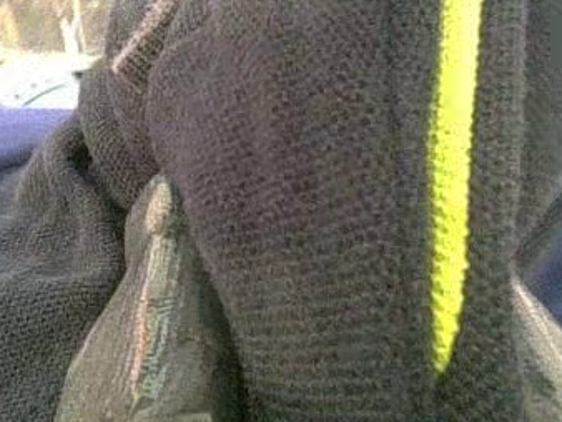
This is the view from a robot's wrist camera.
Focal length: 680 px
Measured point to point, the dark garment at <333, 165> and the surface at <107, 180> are 2.5 inches apart.
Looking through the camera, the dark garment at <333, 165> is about 2.3 inches away.
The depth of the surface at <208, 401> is 2.4 inches.
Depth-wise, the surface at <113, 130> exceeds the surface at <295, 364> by 1.8 inches.
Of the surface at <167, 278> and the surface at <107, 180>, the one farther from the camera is the surface at <107, 180>.
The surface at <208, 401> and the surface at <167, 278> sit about 0.5 inches from each other.
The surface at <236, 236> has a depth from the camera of 2.6 inches.
